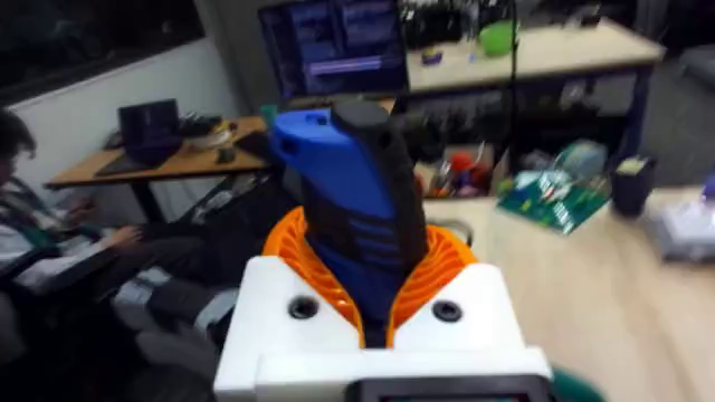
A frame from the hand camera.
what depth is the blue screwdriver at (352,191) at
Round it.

Looking through the camera, the blue screwdriver at (352,191) is about 16 cm away.

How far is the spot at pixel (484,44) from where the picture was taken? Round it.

The range from the camera to the spot at pixel (484,44) is 236 cm.

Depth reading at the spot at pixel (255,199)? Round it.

The spot at pixel (255,199) appears at a camera distance of 110 cm.

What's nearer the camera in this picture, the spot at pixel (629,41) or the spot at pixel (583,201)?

Comparing the spot at pixel (629,41) and the spot at pixel (583,201), the smaller distance from the camera belongs to the spot at pixel (583,201).

